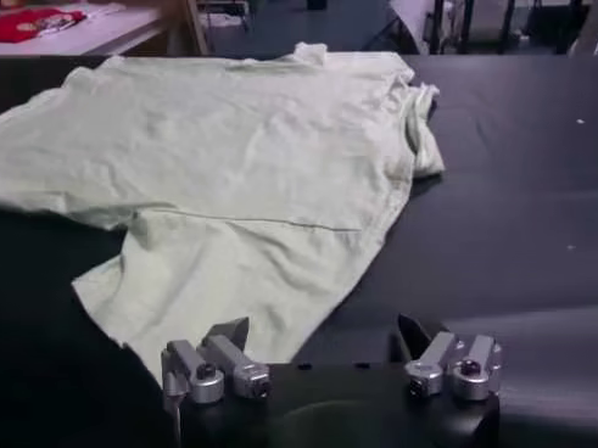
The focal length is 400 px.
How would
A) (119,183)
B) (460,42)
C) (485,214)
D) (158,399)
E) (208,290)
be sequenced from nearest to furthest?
(158,399) < (208,290) < (485,214) < (119,183) < (460,42)

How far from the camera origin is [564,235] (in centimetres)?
29.4

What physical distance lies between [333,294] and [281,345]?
0.156 feet

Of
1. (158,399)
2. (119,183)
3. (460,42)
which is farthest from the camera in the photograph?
(460,42)

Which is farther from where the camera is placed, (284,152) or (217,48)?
(217,48)

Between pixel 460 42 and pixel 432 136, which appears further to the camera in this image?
pixel 460 42

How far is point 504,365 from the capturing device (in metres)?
0.22

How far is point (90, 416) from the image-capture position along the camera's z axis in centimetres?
21.8

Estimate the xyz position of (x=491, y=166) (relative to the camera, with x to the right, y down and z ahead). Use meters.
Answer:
(0.182, -0.054, 0.374)

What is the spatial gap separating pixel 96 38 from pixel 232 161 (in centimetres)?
79.4

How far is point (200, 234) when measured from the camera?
12.01 inches

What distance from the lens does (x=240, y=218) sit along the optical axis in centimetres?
32.1

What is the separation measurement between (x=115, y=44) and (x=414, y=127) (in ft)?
2.87

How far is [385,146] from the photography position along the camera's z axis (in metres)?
0.39

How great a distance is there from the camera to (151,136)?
44.6 cm

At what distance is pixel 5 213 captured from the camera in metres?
0.38

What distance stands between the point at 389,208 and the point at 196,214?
0.15 meters

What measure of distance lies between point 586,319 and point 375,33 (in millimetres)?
4088

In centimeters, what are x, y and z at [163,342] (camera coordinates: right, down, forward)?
(-8.6, 7.5, 25.4)

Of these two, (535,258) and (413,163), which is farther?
(413,163)

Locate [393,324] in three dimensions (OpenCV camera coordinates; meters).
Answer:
(0.059, 0.062, 0.246)

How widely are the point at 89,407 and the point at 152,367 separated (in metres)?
0.04

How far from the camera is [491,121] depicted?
444 mm
